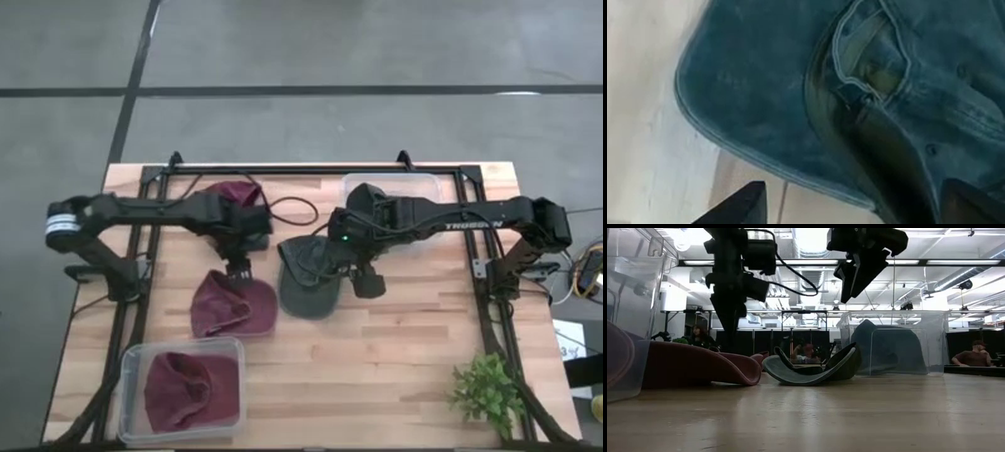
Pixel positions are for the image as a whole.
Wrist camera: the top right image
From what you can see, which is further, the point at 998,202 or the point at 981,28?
the point at 981,28

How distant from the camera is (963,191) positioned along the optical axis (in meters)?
0.093

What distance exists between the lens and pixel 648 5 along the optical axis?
0.875 ft

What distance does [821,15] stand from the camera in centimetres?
25.7

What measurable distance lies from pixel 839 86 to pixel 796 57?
3.2cm

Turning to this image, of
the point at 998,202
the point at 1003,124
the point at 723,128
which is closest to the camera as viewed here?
the point at 998,202

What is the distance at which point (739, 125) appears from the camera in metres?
0.222

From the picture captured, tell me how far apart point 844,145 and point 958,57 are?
93 mm

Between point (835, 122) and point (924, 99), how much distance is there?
59mm

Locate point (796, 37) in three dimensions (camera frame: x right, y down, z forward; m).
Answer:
(-0.005, -0.046, 0.258)

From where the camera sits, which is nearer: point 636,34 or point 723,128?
point 723,128

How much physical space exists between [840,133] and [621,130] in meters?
0.136

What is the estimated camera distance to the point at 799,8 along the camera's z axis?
0.259 m

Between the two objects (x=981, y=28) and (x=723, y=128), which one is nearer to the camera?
(x=723, y=128)

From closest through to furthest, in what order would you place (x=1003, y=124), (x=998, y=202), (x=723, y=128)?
(x=998, y=202), (x=723, y=128), (x=1003, y=124)

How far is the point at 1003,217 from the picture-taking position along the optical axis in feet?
0.256

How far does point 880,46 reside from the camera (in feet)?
0.863

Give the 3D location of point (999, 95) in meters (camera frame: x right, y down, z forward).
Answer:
(0.123, -0.010, 0.257)

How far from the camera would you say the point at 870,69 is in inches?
10.34

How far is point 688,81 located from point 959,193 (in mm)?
176

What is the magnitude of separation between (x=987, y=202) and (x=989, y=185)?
186 millimetres

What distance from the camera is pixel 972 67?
25.9cm

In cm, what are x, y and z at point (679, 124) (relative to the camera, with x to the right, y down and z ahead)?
(-7.9, 0.8, 26.1)
